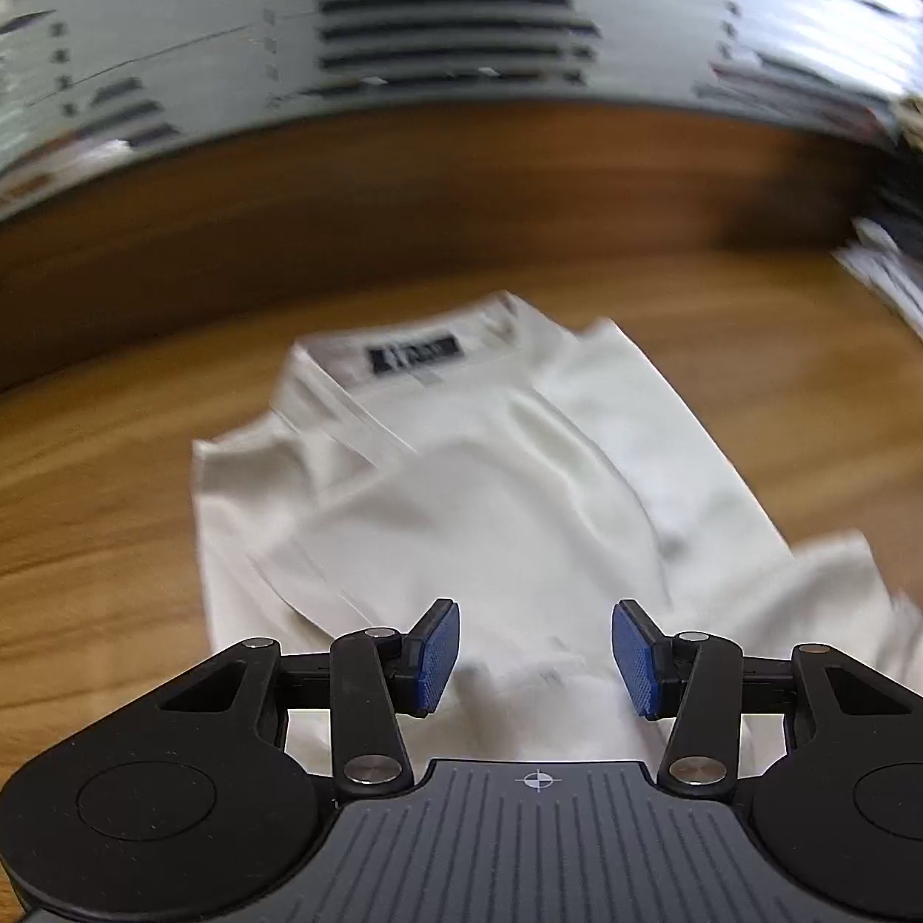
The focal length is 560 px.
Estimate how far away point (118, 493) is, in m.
0.211
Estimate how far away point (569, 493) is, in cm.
23.1
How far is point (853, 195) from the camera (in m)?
0.394
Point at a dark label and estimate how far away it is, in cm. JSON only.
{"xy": [405, 356], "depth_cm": 27.4}
